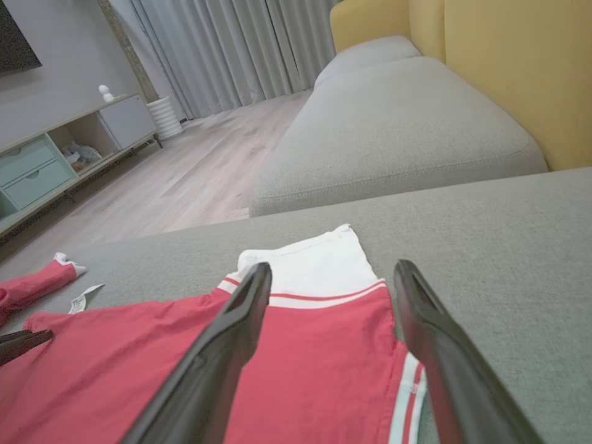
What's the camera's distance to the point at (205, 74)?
375.9 centimeters
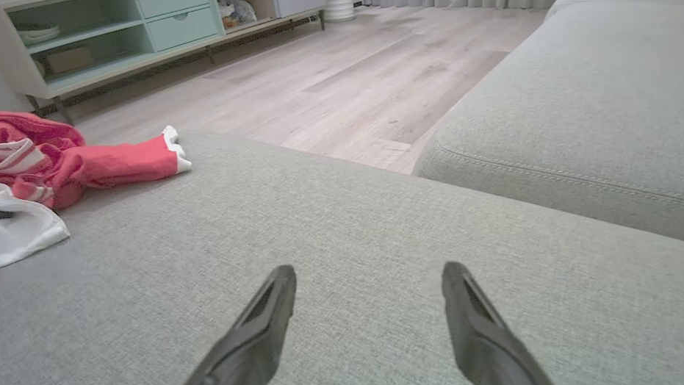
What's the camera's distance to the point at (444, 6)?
348.1 centimeters
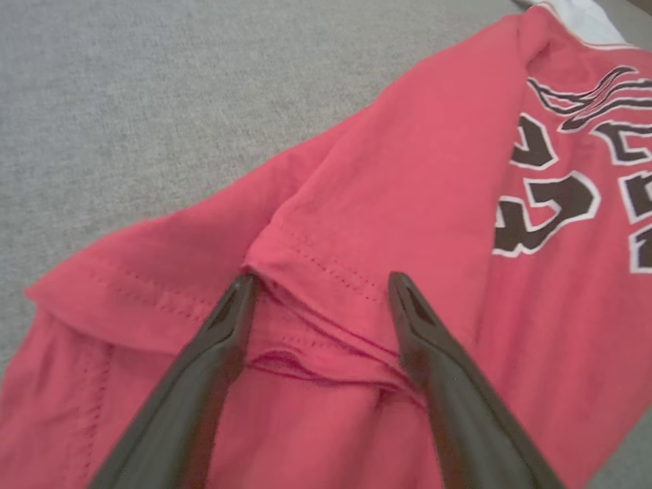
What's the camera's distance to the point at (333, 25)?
19.5 centimeters
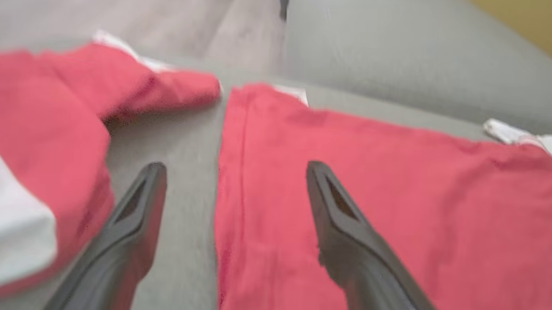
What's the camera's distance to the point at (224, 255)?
17.0 centimeters
